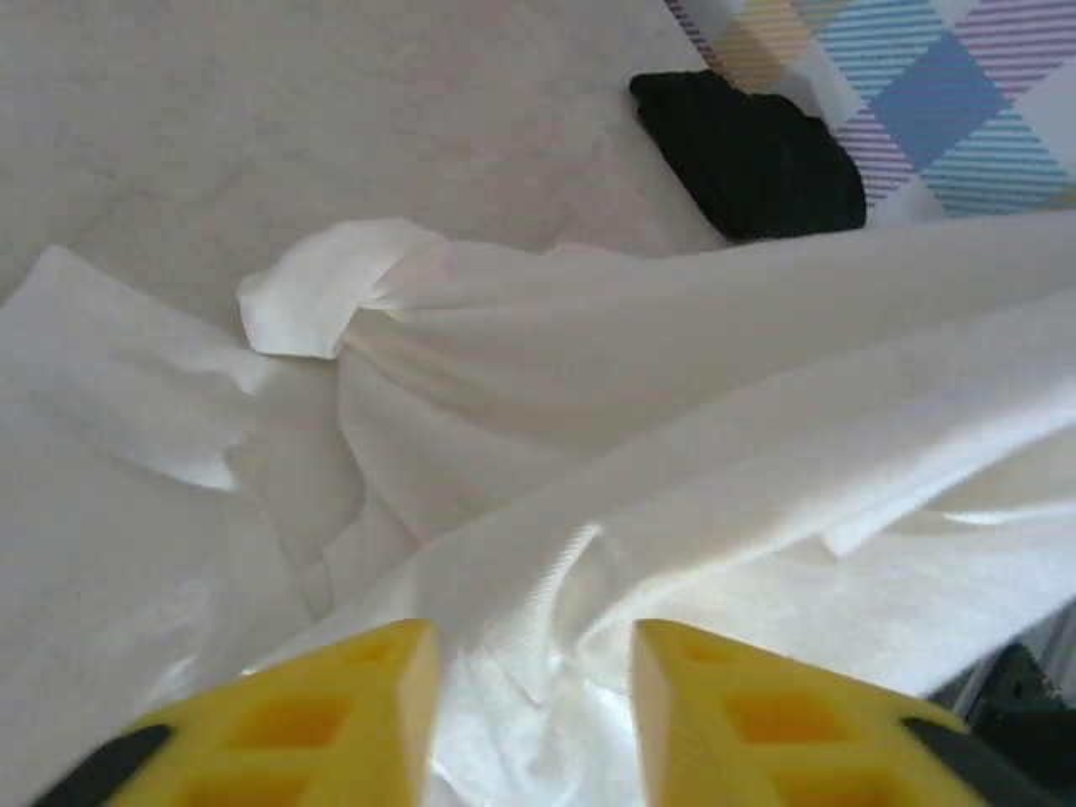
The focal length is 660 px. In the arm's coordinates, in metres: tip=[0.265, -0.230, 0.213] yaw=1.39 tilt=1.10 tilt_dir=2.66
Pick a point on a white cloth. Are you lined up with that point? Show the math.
White cloth: at (871, 478)
Spot straight below the gripper: (266, 757)
Offset right in the image ≈ 0.055 m
Offset up in the image ≈ 0.030 m
Image right, in the arm's axes = (cos(yaw), sin(yaw)) = (cos(1.39), sin(1.39)) = (0.180, 0.984)
Image up, in the arm's axes = (-sin(yaw), cos(yaw)) = (-0.984, 0.180)
Move = offset right · image right + offset up · image up = 0.055 · (0.180, 0.984) + 0.030 · (-0.984, 0.180) = (-0.020, 0.060) m
New position = tip + move = (0.265, -0.230) + (-0.020, 0.060) = (0.245, -0.170) m
Distance to move = √((-0.020)² + 0.060²) = 0.063 m
Lined up (within 0.02 m)? 0.063 ≥ 0.02, so no
